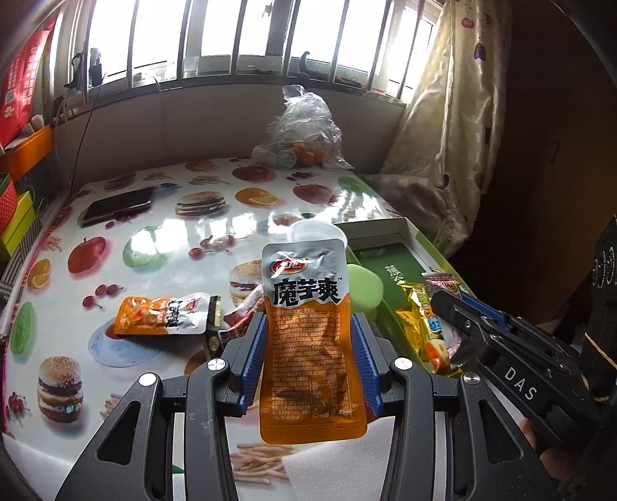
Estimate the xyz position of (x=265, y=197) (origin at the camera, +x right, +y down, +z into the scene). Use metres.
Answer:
(-0.077, -0.114, 0.428)

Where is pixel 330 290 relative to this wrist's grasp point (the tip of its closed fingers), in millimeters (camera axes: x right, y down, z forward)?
(14, -16, 6)

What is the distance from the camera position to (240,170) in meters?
0.51

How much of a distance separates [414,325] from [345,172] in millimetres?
440

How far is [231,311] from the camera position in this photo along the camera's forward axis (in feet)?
0.76

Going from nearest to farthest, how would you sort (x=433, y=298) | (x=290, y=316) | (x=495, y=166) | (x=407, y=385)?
1. (x=407, y=385)
2. (x=290, y=316)
3. (x=433, y=298)
4. (x=495, y=166)

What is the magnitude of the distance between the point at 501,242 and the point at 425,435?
952mm

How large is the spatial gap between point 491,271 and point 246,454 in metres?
0.98

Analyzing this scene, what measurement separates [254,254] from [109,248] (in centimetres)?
24.1

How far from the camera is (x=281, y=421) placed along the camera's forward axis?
96mm

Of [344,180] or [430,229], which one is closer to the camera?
[344,180]

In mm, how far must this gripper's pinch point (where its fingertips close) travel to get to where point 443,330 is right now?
103

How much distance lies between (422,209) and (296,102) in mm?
484

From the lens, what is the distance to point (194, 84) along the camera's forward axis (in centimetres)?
42.2

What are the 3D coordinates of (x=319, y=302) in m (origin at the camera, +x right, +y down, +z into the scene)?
(0.007, 0.025, 0.133)

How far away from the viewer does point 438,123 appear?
0.62 meters

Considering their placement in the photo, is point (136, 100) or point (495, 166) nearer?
point (136, 100)

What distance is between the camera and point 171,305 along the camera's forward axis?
0.719ft

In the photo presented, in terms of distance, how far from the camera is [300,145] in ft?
1.69

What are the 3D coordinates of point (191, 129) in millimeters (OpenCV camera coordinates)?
(-296, -334, 491)

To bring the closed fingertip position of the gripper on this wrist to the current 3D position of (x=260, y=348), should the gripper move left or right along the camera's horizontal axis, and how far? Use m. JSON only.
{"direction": "left", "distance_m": 0.021}

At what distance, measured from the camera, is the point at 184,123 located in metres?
0.47

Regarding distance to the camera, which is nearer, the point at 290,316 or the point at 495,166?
the point at 290,316

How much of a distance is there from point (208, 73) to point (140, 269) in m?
0.52

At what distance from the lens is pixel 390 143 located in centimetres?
74.3

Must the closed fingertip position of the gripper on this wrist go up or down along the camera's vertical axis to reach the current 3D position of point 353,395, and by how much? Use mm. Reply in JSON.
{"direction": "down", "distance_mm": 34}

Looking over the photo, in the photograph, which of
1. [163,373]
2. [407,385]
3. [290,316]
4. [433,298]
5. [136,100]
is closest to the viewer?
[407,385]
